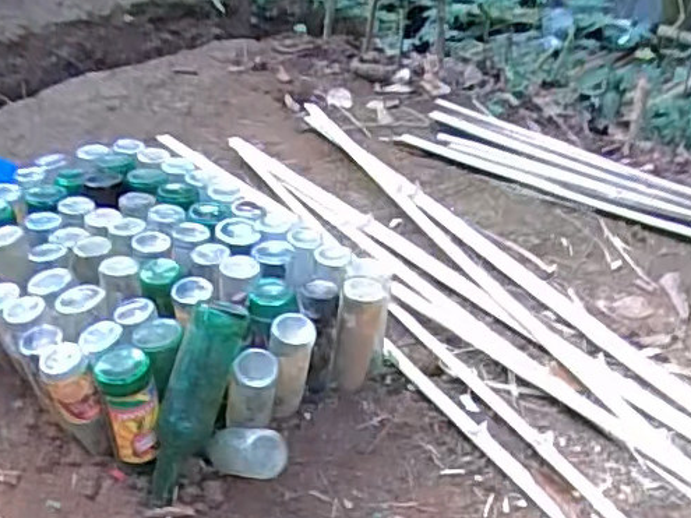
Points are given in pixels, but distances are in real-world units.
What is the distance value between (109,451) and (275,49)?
5.972 ft

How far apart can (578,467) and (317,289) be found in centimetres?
44.9

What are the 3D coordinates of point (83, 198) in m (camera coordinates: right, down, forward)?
(-0.444, -0.101, 1.313)

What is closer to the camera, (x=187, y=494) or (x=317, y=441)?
(x=187, y=494)

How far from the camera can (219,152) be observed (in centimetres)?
190.7

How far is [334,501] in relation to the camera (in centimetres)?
103.0

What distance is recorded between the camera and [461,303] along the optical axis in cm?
142.4

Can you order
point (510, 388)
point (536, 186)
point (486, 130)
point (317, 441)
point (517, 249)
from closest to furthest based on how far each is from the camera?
point (317, 441) < point (510, 388) < point (517, 249) < point (536, 186) < point (486, 130)

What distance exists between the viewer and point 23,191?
1333mm

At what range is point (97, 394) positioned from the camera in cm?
98.1

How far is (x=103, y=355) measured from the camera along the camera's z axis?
38.41 inches

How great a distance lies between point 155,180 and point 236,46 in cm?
144.6

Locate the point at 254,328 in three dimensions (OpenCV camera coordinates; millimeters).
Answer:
(-126, 97, 1074)

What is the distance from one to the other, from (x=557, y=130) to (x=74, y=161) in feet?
3.91

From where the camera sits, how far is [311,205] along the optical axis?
1702mm

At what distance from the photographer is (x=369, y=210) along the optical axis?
5.575 ft

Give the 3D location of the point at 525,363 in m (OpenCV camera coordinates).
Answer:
(0.290, 0.172, 1.289)

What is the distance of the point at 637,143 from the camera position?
206.1 centimetres

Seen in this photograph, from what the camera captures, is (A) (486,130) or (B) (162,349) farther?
(A) (486,130)

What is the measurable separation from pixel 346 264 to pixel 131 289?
324 millimetres

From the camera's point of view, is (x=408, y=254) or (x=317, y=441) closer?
(x=317, y=441)

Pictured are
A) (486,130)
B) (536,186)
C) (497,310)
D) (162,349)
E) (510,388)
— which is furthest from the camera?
(486,130)

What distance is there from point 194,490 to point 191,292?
27.8cm
